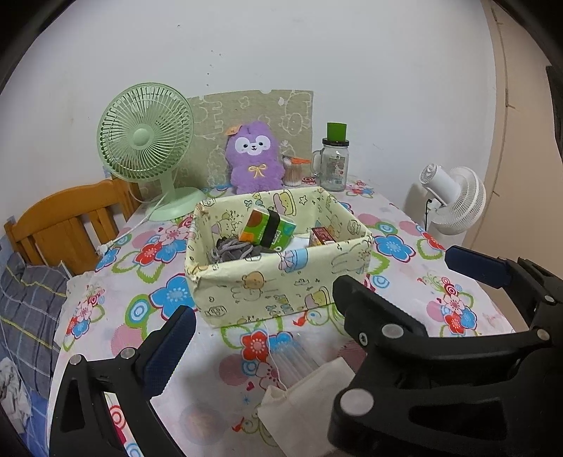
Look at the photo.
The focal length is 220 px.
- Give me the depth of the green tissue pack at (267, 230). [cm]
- I'd estimate 31.2 cm.
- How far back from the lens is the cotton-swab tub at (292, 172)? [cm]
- I'd estimate 57.8 cm.
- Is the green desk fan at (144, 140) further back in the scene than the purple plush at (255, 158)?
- no
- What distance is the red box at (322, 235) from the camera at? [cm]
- Somewhere near 28.9 cm.
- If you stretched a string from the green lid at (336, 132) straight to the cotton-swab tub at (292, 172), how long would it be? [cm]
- Close to 16.7 cm.
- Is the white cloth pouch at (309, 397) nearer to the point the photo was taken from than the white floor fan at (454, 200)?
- yes
